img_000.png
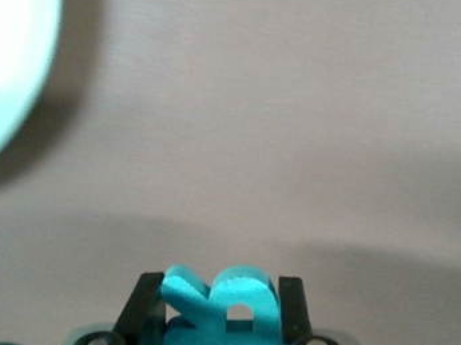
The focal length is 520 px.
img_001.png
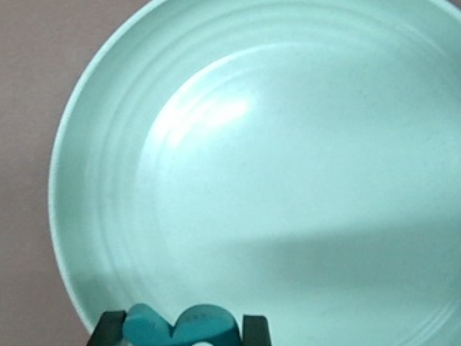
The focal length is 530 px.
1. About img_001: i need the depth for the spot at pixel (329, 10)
The camera sees the spot at pixel (329, 10) at a depth of 0.208 metres.
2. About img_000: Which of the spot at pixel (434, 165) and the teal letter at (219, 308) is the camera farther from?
Between the spot at pixel (434, 165) and the teal letter at (219, 308), the greater distance from the camera belongs to the spot at pixel (434, 165).
